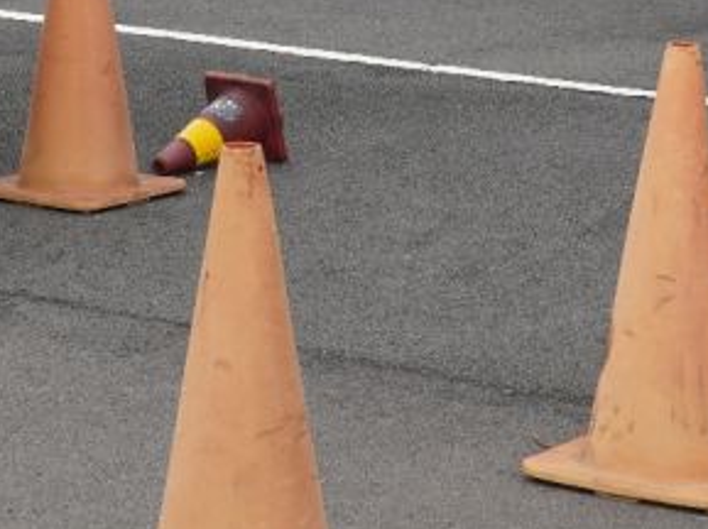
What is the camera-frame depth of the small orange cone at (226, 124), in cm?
842.2
